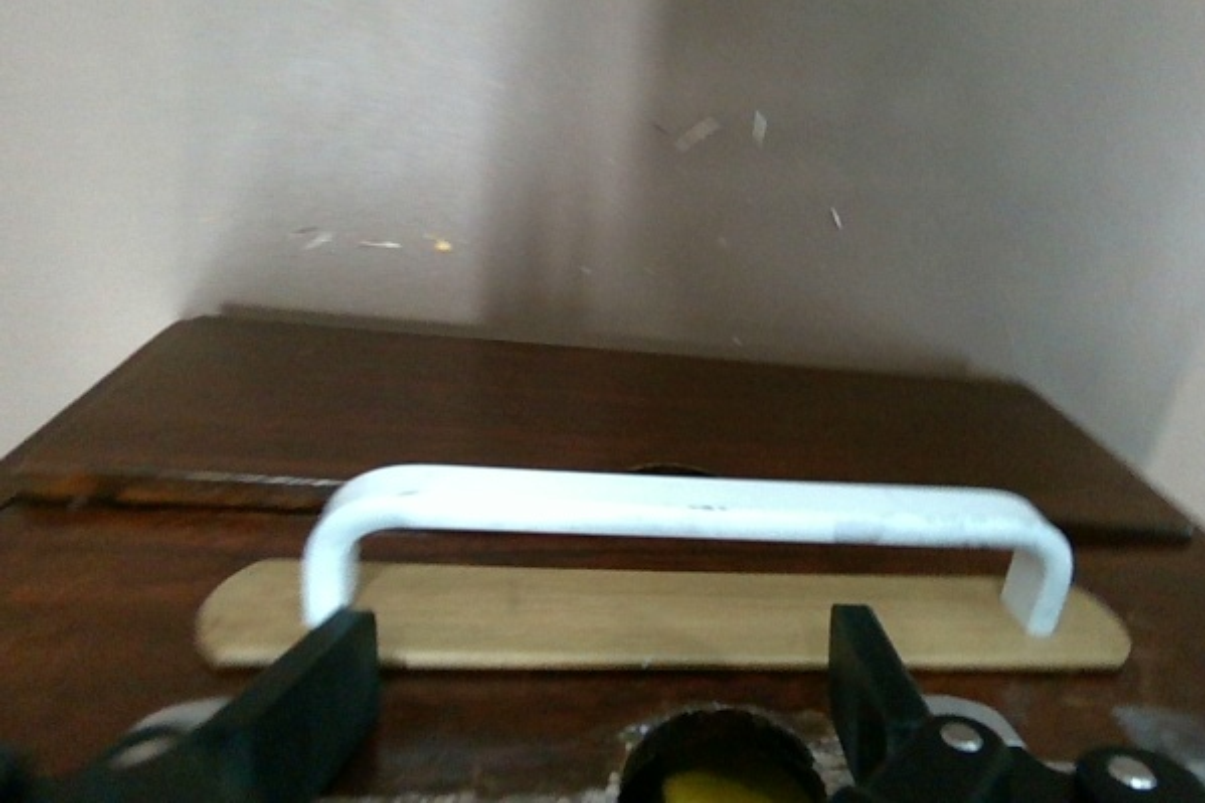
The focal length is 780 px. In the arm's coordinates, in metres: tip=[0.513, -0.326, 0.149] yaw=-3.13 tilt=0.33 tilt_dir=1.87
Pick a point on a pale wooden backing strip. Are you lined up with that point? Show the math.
Pale wooden backing strip: pixel (664, 616)
Where the gripper would land: (601, 623)
Error right in the image ≈ 0.014 m
Error up in the image ≈ -0.001 m
Image right, in the arm's axes = (cos(yaw), sin(yaw)) = (cos(-3.13), sin(-3.13)) = (-1.000, -0.012)
Image up, in the arm's axes = (-sin(yaw), cos(yaw)) = (0.012, -1.000)
Move = error right * image right + error up * image up = 0.014 * (-1.000, -0.012) + (-0.001) * (0.012, -1.000) = (-0.014, 0.001) m
Target = tip + move = (0.513, -0.326) + (-0.014, 0.001) = (0.499, -0.325) m
Length of the move = sqrt((-0.014)^2 + 0.001^2) = 0.014 m
Lined up (within 0.02 m)? 0.014 < 0.02, so yes
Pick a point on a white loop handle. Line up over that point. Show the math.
White loop handle: pixel (684, 512)
Where the gripper would land: (601, 623)
Error right in the image ≈ 0.018 m
Error up in the image ≈ 0.025 m
Image right, in the arm's axes = (cos(yaw), sin(yaw)) = (cos(-3.13), sin(-3.13)) = (-1.000, -0.012)
Image up, in the arm's axes = (-sin(yaw), cos(yaw)) = (0.012, -1.000)
Move = error right * image right + error up * image up = 0.018 * (-1.000, -0.012) + 0.025 * (0.012, -1.000) = (-0.018, -0.025) m
Target = tip + move = (0.513, -0.326) + (-0.018, -0.025) = (0.495, -0.351) m
Length of the move = sqrt((-0.018)^2 + (-0.025)^2) = 0.031 m
Lined up before the move (within 0.02 m)? 0.031 >= 0.02, so no
